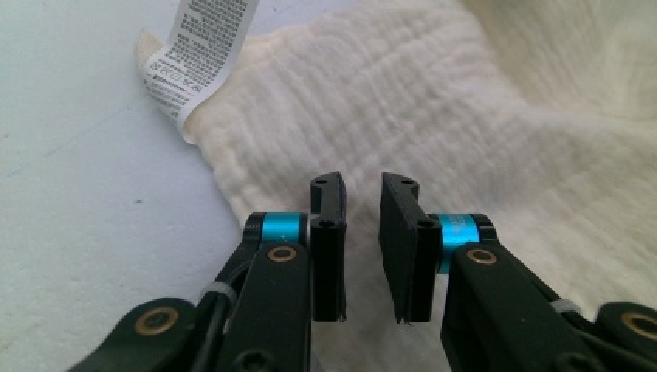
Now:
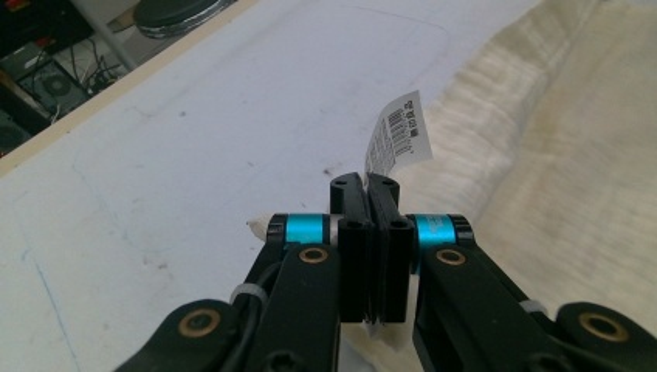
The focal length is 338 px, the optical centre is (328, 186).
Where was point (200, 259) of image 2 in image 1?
[42, 207]
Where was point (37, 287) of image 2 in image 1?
out of view
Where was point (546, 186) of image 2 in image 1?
[581, 156]
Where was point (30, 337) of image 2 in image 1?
out of view
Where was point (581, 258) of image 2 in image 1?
[628, 260]
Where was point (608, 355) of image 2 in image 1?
on the gripper
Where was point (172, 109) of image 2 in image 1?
out of view
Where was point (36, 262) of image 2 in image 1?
out of view
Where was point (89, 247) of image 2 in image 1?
out of view
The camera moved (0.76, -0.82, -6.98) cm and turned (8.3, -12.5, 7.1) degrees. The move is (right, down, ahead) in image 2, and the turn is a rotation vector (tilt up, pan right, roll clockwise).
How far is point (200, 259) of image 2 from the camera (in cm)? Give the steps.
Same point in image 1: (42, 207)
Lens distortion: small
Without the rotation = (42, 207) rotated by (-8.3, 12.5, -7.1) degrees = (152, 278)
Shift in x = 152 − 200 = -48 px
Pixels from centre = 152 − 328 = -176 px
Depth = (focal length × move right − pixels from centre × move ahead) / shift = (338 × 0.76 − (-176) × (-6.98)) / (-48) = (256.88 − 1228.48) / (-48) = -971.6 / (-48) = 20.2 cm
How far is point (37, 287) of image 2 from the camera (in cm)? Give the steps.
Same point in image 1: out of view, so can't triangulate
Depth by eye ≈ 21.3 cm
